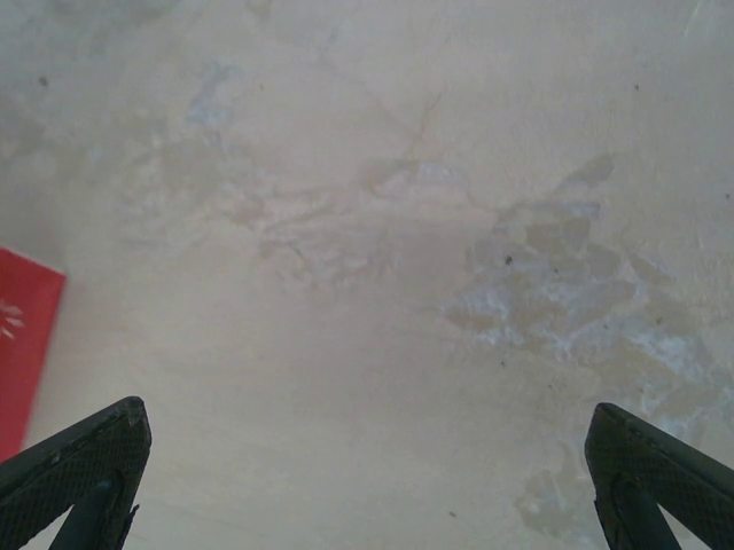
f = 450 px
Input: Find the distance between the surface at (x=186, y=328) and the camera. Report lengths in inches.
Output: 9.0
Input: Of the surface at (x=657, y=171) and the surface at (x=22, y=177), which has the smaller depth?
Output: surface at (x=657, y=171)
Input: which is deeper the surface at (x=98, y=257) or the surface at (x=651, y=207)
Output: surface at (x=98, y=257)
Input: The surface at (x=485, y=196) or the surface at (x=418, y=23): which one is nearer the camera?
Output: surface at (x=485, y=196)
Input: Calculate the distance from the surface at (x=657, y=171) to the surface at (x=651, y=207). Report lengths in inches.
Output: 0.8
